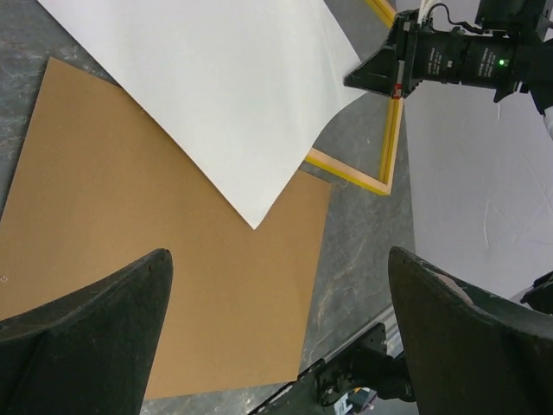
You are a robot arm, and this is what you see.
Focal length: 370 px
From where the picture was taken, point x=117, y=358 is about 10 cm away.
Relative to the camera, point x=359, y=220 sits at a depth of 66 cm.
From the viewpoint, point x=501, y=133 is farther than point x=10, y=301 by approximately 37 cm.
